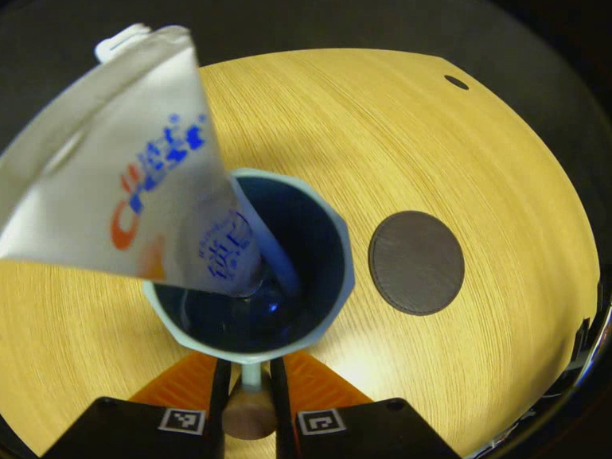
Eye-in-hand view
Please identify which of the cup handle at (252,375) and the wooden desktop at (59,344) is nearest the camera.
The cup handle.
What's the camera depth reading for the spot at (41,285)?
0.176 m.
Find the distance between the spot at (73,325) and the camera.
0.169 m.
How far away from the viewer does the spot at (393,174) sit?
0.288 m.
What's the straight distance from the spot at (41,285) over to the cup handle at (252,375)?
0.309 m.
